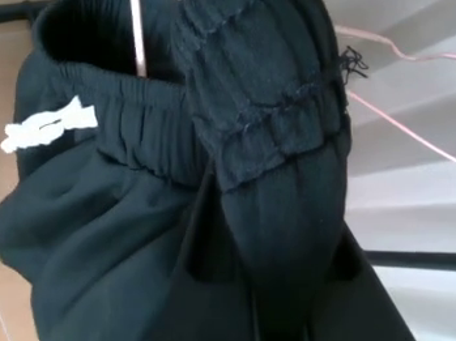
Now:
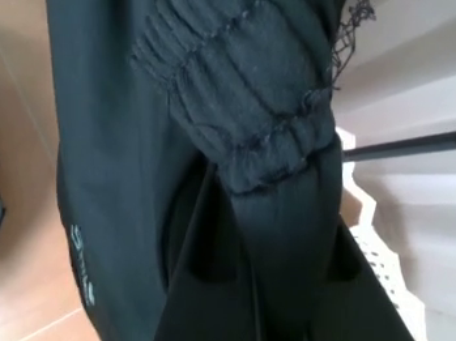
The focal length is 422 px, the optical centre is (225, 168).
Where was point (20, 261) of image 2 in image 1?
out of view
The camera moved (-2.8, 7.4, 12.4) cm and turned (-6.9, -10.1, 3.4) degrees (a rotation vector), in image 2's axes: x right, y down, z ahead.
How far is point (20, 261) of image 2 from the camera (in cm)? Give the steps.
Match in image 1: out of view, so can't triangulate
Estimated depth ≈ 95.6 cm
